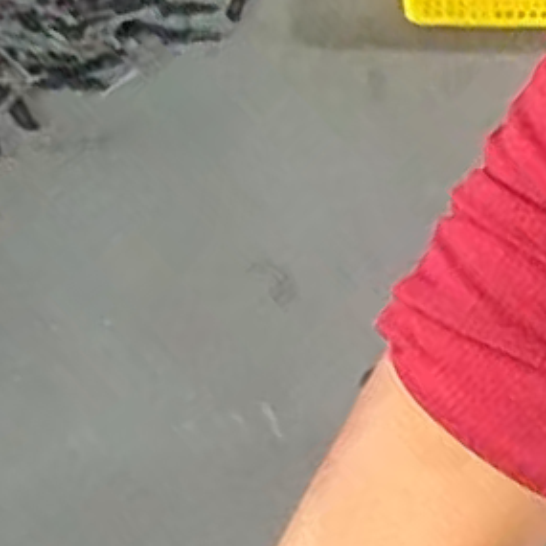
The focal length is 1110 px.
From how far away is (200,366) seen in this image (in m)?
0.548

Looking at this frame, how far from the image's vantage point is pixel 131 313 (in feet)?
1.935

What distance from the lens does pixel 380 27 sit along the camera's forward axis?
765 millimetres

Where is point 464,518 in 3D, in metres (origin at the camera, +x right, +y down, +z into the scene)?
(0.048, 0.062, 0.276)

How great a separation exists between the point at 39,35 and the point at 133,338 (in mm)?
264

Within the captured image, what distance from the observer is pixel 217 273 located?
60.6 cm

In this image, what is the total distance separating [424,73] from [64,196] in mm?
241

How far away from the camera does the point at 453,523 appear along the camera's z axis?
0.905 feet

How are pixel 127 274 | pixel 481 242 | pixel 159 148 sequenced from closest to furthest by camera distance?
pixel 481 242 < pixel 127 274 < pixel 159 148

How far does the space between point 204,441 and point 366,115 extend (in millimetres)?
278

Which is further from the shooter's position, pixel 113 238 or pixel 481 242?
pixel 113 238

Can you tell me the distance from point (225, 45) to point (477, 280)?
1.683 ft

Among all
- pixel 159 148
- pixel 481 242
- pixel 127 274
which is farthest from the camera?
pixel 159 148

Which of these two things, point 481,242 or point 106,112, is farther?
point 106,112

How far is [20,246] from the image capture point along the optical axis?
0.633 meters

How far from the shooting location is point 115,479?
0.500 metres

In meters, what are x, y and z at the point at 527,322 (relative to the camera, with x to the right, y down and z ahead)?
(0.063, 0.012, 0.273)

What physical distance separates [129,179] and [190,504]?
0.242m

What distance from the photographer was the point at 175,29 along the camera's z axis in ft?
2.532

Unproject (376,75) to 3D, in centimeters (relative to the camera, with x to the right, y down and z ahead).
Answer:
(6.8, -12.7, 73.7)

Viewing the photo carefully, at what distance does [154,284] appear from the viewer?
606 mm

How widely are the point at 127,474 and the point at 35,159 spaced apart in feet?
0.801
